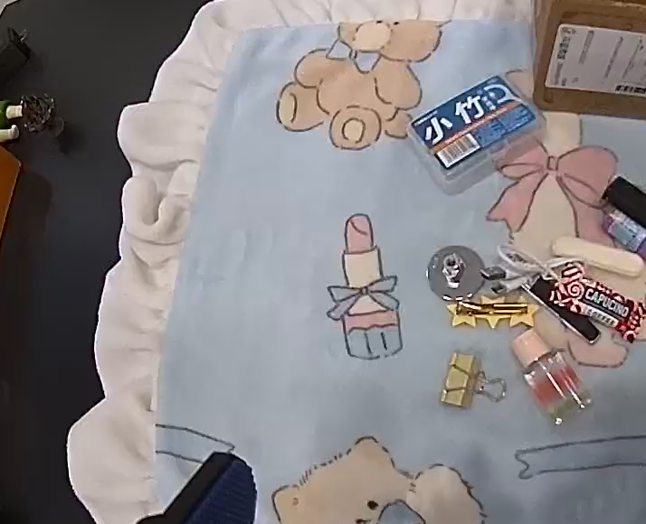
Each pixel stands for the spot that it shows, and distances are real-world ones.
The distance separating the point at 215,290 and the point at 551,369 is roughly 23.0 centimeters.
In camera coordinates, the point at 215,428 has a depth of 35.5 centimeters.
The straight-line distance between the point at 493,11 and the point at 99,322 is 38.0 centimeters.
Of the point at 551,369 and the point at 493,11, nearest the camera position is the point at 551,369.
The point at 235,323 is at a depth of 37.4 centimeters.
